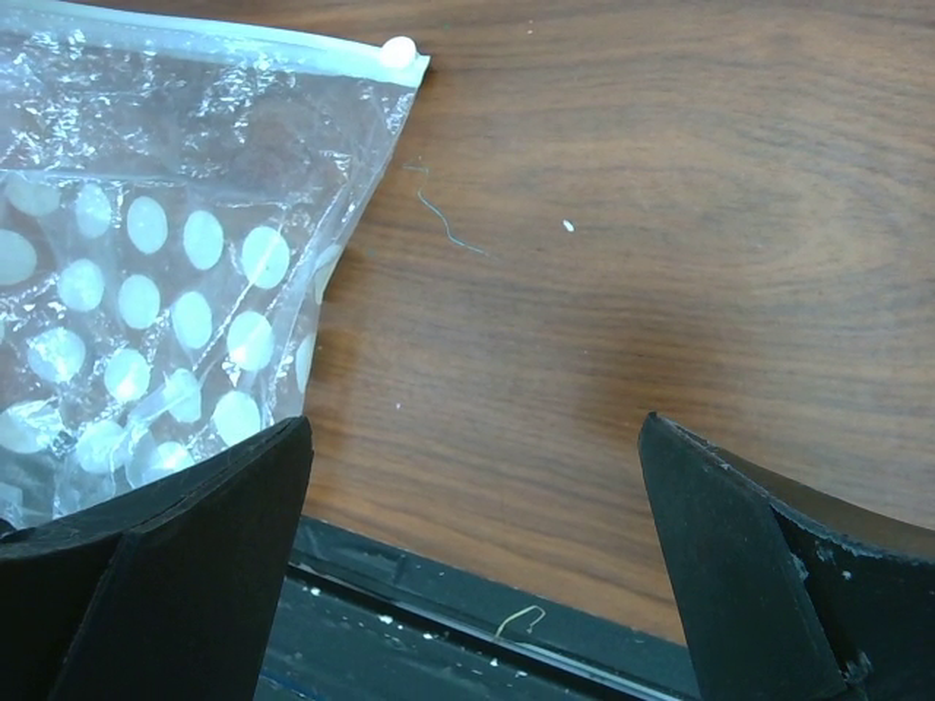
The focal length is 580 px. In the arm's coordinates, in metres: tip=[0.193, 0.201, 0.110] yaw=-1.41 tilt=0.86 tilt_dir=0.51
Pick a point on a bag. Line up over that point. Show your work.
Bag: at (148, 279)
Where the gripper would land: (561, 385)
Gap right in the image ≈ -0.222 m
Gap up in the image ≈ 0.047 m
Image right, in the arm's axes = (cos(yaw), sin(yaw)) = (cos(-1.41), sin(-1.41)) = (0.160, -0.987)
Image up, in the arm's axes = (-sin(yaw), cos(yaw)) = (0.987, 0.160)
Move = gap right × image right + gap up × image up = -0.222 × (0.160, -0.987) + 0.047 × (0.987, 0.160) = (0.011, 0.227) m
Goal = tip + move = (0.193, 0.201) + (0.011, 0.227) = (0.204, 0.428) m
Distance to move = √(0.011² + 0.227²) = 0.227 m
Lined up before moving (within 0.02 m)? 0.227 ≥ 0.02, so no
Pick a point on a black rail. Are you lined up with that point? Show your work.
Black rail: at (440, 615)
Where the gripper would land: (561, 385)
Gap right in the image ≈ -0.060 m
Gap up in the image ≈ -0.117 m
Image right, in the arm's axes = (cos(yaw), sin(yaw)) = (cos(-1.41), sin(-1.41)) = (0.160, -0.987)
Image up, in the arm's axes = (-sin(yaw), cos(yaw)) = (0.987, 0.160)
Move = gap right × image right + gap up × image up = -0.060 × (0.160, -0.987) + (-0.117) × (0.987, 0.160) = (-0.125, 0.040) m
Goal = tip + move = (0.193, 0.201) + (-0.125, 0.040) = (0.068, 0.241) m
Distance to move = √((-0.125)² + 0.040²) = 0.131 m
Lined up (within 0.02 m)? 0.131 ≥ 0.02, so no
